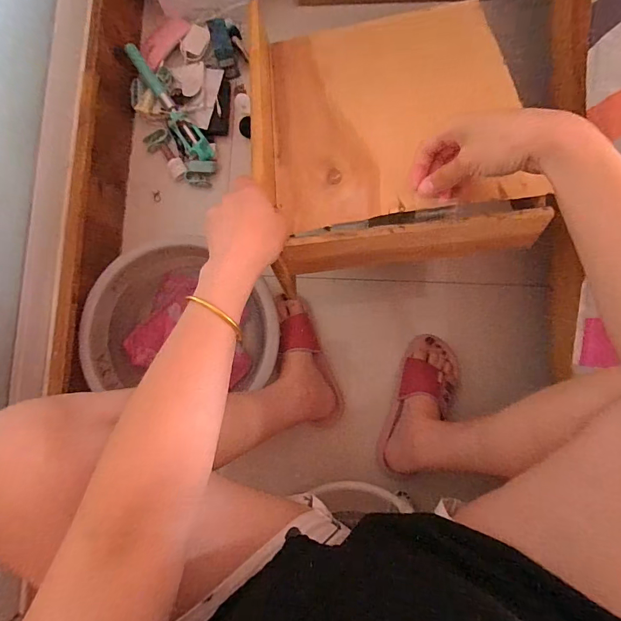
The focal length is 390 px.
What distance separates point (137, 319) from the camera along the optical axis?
0.696 meters

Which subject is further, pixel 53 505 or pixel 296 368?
pixel 296 368

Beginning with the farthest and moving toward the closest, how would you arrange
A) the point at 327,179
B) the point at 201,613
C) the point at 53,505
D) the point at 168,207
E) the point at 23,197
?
1. the point at 168,207
2. the point at 23,197
3. the point at 327,179
4. the point at 201,613
5. the point at 53,505

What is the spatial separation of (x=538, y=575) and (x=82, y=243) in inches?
28.13

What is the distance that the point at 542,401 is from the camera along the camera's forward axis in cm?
38.7

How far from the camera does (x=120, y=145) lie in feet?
2.405

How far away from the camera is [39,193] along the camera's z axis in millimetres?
572

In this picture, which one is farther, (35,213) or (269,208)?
(35,213)

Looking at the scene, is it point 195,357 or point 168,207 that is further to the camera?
point 168,207

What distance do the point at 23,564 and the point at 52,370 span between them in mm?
372

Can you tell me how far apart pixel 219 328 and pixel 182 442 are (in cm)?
9.2

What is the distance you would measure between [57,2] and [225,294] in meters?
0.584

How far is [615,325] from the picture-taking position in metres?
0.272

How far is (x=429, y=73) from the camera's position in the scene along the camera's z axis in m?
0.478

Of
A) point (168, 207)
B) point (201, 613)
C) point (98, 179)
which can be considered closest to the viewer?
point (201, 613)

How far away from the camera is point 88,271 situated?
649 millimetres

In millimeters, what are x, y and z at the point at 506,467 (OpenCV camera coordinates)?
(203, 163, 409)

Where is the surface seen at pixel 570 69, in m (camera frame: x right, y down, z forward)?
(0.365, -0.339, 0.554)

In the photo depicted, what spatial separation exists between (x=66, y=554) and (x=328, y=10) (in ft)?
2.582

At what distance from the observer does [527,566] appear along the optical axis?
34.0cm

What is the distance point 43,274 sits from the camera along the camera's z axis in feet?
1.902

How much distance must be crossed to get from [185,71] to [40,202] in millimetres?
387

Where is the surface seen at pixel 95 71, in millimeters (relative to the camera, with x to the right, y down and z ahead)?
(-360, -400, 658)
